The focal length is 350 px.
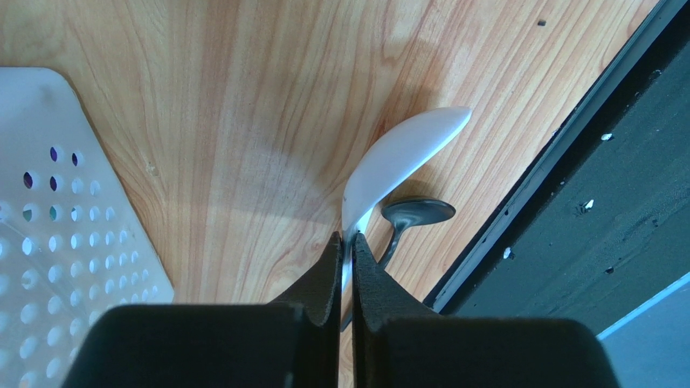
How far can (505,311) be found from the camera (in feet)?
0.719

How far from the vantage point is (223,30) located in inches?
3.99

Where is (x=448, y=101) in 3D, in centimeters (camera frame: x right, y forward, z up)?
(3.5, 12.3, 3.4)

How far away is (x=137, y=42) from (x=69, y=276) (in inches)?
2.93

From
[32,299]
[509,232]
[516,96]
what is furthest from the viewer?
[509,232]

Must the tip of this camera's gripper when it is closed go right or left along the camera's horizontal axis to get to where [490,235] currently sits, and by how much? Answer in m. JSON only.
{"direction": "right", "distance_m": 0.071}

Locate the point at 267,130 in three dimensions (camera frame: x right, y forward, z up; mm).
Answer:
(-30, 125, 24)

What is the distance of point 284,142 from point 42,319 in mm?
89

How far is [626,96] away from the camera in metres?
0.127

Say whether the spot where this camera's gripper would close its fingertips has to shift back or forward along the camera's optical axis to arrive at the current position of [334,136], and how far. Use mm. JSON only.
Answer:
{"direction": "back", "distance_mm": 21}

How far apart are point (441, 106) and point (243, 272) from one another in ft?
0.403

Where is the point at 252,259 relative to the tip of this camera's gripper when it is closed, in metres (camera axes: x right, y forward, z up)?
(-0.047, 0.022, -0.011)

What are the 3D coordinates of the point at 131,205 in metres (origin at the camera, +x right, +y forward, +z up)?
(-0.089, 0.142, -0.003)

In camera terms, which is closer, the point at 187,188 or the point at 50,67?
the point at 50,67

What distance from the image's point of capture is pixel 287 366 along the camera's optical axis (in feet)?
0.100

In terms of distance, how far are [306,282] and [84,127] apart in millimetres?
91

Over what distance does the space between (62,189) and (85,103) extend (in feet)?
0.096

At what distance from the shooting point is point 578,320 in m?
0.229

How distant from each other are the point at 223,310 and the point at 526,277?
20.0 cm

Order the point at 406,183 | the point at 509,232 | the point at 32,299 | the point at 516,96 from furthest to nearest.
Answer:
the point at 509,232 > the point at 406,183 > the point at 516,96 > the point at 32,299

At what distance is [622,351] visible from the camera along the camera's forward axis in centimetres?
27.0

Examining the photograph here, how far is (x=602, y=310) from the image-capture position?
223mm

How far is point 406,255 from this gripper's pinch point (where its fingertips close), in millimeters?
43

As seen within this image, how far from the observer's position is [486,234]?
0.175 m

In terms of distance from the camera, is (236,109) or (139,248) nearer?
(236,109)

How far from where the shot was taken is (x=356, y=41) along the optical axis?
0.107 meters
